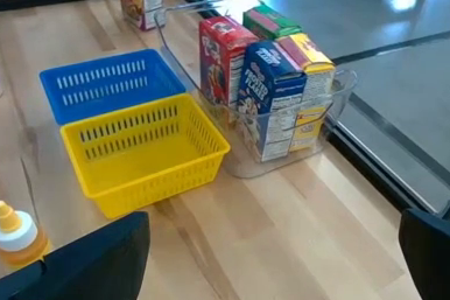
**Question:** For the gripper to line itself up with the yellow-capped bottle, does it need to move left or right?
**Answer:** Left.

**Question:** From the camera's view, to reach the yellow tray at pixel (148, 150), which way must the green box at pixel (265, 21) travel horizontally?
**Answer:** Left.

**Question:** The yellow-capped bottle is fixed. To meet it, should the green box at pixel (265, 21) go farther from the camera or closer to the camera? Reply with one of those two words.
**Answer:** Closer.

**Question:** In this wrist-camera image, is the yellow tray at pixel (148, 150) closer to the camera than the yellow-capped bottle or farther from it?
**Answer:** Farther.

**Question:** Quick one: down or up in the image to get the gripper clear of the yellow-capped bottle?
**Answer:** Up.

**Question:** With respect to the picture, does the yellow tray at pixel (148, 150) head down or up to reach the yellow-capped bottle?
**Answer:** Down.

